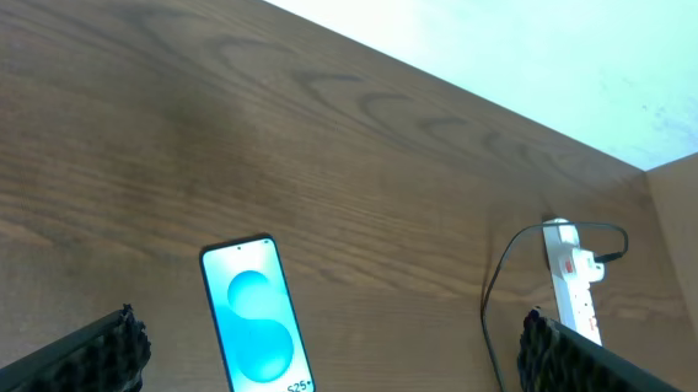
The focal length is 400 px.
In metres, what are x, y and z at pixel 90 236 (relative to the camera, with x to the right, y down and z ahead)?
(-0.219, 0.034, 0.328)

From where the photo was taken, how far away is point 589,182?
80.2 centimetres

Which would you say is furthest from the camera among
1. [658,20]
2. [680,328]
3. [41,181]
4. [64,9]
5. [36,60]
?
[680,328]

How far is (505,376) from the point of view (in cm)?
51.5

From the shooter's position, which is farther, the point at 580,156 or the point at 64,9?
the point at 580,156

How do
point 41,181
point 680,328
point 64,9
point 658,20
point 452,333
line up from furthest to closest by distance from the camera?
point 680,328 → point 658,20 → point 452,333 → point 64,9 → point 41,181

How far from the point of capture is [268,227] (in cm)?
41.4

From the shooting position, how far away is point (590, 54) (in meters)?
0.611

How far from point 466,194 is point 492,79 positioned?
21.0cm

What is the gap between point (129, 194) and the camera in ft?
1.164

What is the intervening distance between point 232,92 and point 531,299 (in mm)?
503

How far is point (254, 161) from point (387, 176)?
0.179 meters

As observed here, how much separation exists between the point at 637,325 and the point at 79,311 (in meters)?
0.844

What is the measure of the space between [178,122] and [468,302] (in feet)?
1.354

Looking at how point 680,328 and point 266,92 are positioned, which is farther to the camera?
point 680,328

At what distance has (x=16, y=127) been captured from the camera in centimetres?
32.6

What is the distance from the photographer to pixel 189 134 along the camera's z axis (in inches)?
15.91

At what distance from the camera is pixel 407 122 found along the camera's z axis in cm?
58.1

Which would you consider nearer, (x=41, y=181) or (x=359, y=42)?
(x=41, y=181)

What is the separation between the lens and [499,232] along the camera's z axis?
1.984 feet

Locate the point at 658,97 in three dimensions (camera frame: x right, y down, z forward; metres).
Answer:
(0.542, -0.173, 0.711)

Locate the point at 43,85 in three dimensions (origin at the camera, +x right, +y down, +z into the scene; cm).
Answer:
(-27.5, -9.9, 34.8)

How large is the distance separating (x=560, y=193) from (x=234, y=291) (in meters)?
0.617
